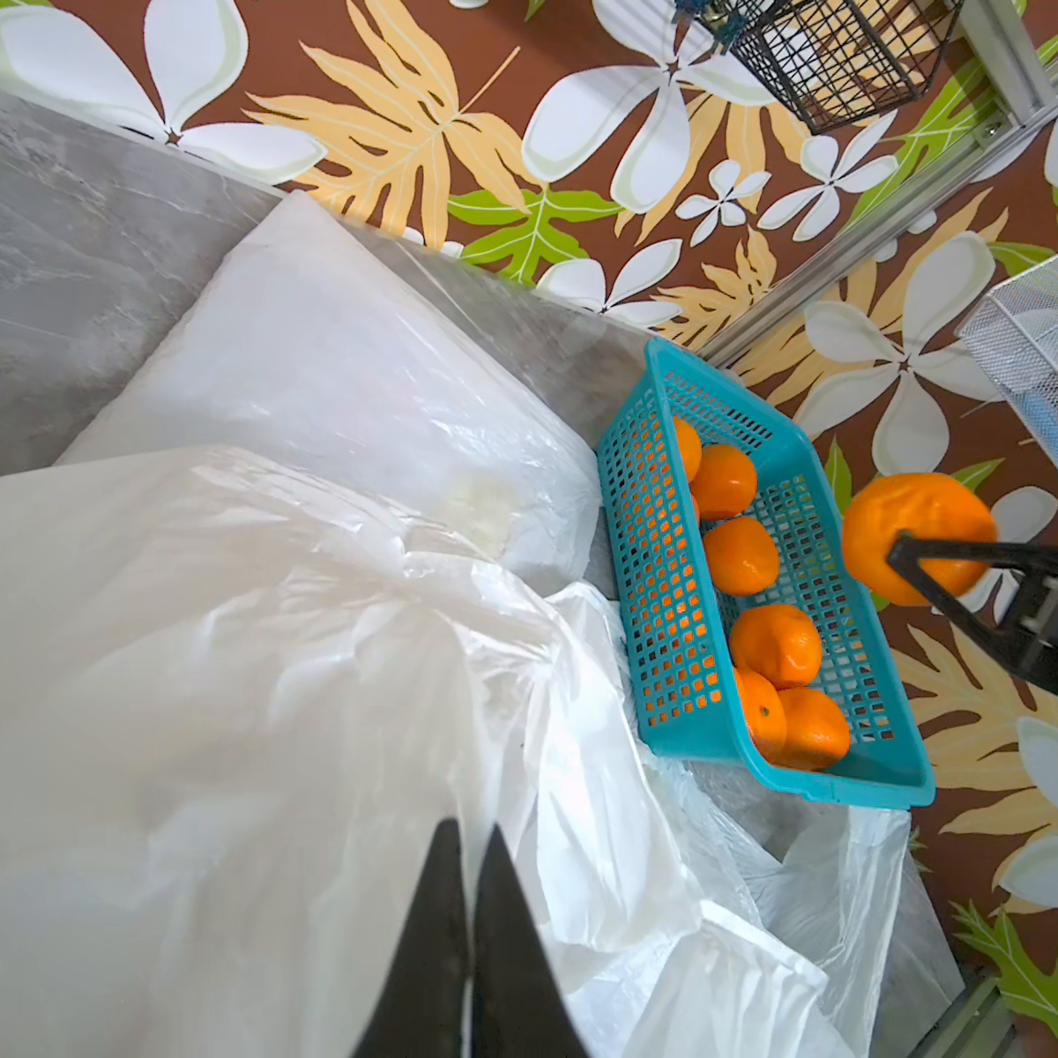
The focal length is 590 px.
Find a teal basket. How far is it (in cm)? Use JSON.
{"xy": [676, 614], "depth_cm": 41.6}
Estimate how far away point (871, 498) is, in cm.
35.8
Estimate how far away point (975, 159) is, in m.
0.634
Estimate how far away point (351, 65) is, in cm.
44.9
